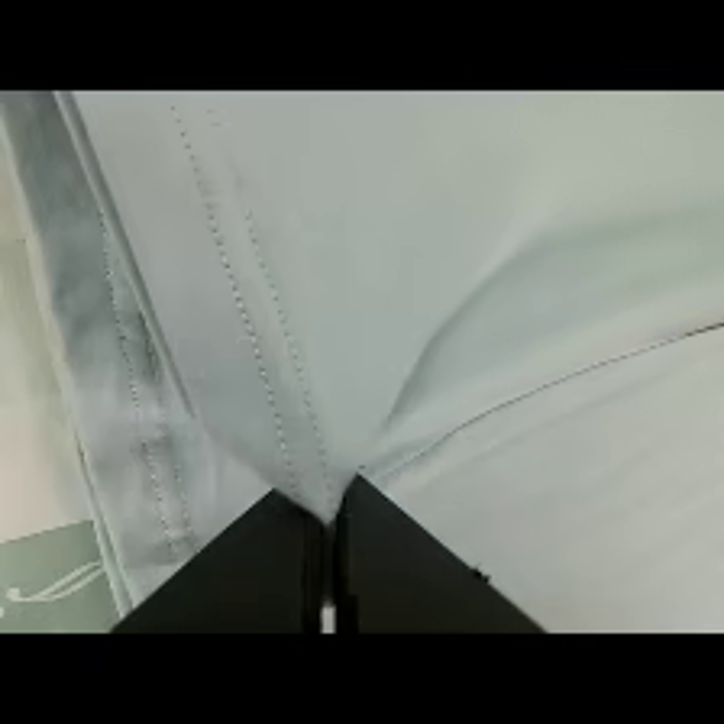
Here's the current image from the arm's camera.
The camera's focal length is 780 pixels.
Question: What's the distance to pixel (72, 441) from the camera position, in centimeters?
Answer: 20.2 cm

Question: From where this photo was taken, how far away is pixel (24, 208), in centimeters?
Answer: 17.4 cm

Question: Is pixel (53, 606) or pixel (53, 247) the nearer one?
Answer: Pixel (53, 247)

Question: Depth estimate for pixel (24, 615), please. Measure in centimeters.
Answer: 21.8 cm

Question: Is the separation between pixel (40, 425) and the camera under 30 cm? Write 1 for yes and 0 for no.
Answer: 1

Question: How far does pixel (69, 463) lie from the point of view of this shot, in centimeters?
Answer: 20.4 cm

